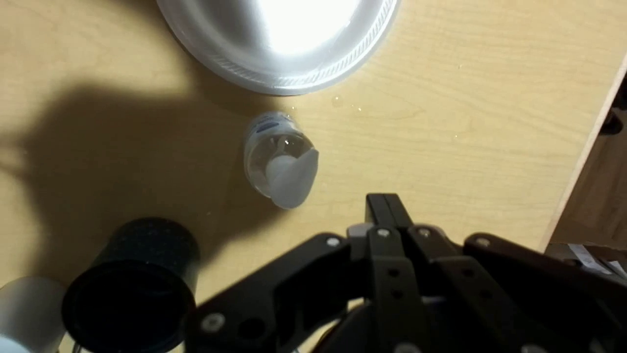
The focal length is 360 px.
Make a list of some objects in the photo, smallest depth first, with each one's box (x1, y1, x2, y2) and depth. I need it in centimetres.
- clear plastic bottle: [244, 112, 319, 208], 24.6 cm
- white cup: [0, 277, 66, 353], 32.2 cm
- white plate: [158, 0, 400, 95], 33.6 cm
- black cup: [62, 218, 199, 353], 36.0 cm

